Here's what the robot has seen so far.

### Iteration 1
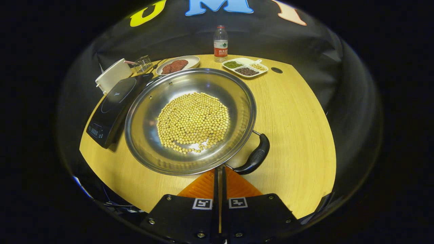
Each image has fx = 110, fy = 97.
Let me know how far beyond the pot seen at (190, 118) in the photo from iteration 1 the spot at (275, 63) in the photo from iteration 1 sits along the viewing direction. Roughly 7.4 inches.
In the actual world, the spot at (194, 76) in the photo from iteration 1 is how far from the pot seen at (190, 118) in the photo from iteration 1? Roughly 5.0 inches.

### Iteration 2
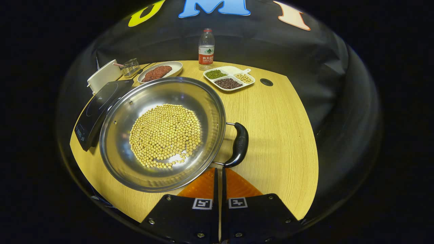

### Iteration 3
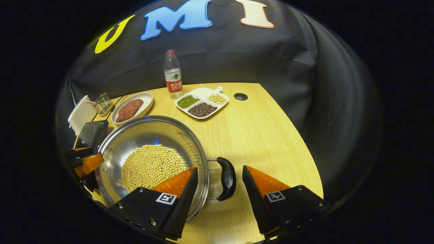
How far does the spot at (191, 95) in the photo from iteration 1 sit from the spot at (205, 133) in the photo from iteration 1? Roughly 4.8 inches.
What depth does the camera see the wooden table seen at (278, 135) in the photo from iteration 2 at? Roughly 9.0 inches.

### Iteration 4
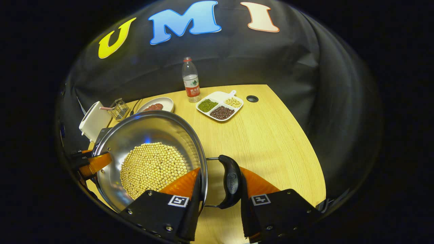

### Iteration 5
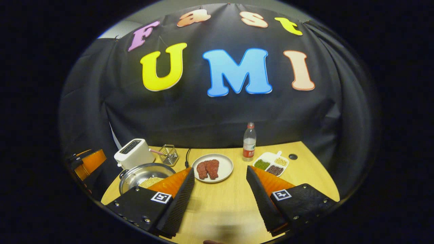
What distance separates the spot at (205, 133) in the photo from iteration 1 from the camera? Roughly 8.4 inches.
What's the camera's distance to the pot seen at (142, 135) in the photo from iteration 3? Roughly 9.0 inches.
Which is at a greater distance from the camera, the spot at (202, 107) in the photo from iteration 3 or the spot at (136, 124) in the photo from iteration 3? The spot at (202, 107) in the photo from iteration 3.
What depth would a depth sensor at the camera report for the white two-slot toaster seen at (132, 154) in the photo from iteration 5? Roughly 14.8 inches.
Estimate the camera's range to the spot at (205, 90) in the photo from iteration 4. Roughly 21.3 inches.
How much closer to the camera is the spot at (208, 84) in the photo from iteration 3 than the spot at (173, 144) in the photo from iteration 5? 8.1 inches.
